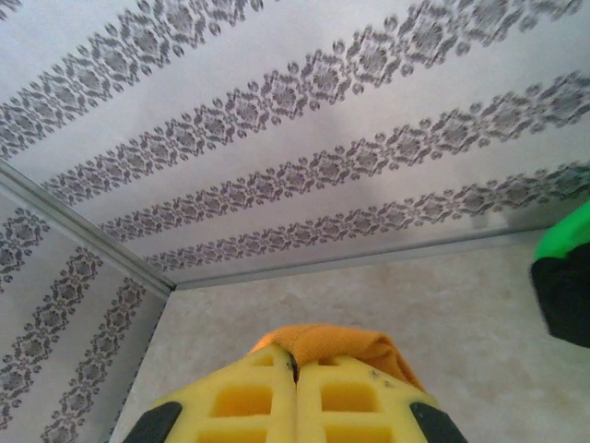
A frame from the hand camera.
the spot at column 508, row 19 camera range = 35.0 cm
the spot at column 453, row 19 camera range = 35.9 cm
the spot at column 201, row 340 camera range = 75.5 cm
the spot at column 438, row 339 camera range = 51.5 cm
